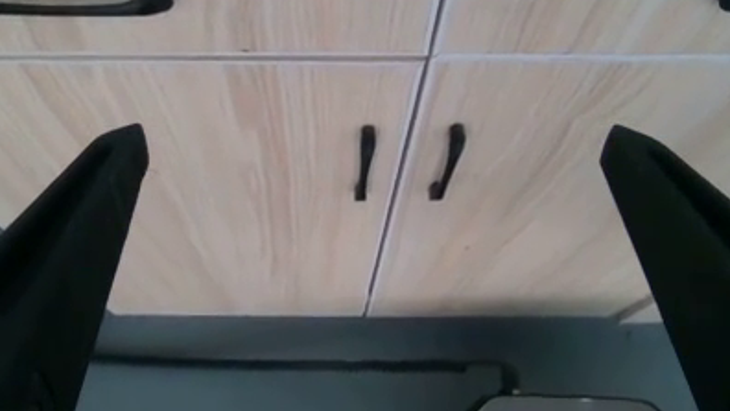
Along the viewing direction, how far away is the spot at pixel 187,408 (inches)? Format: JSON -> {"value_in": 40.1}
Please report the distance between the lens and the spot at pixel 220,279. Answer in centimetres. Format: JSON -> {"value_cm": 85.7}
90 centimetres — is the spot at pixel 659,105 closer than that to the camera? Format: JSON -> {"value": true}
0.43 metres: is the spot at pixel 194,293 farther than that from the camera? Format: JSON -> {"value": true}
